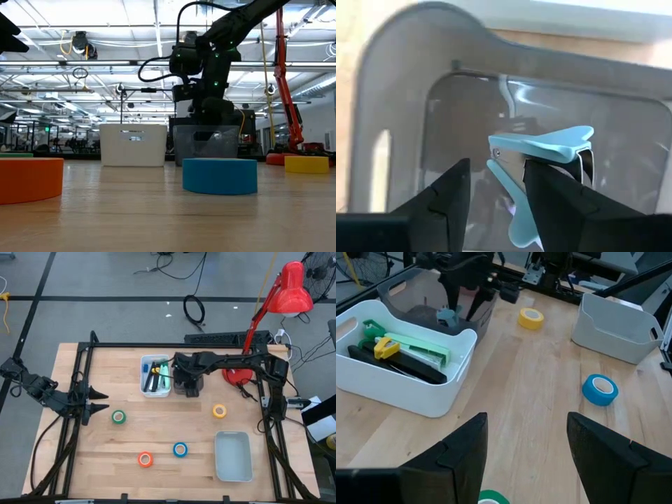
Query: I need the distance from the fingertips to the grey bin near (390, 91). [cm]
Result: 8.3 cm
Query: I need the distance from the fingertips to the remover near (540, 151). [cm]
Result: 2.3 cm
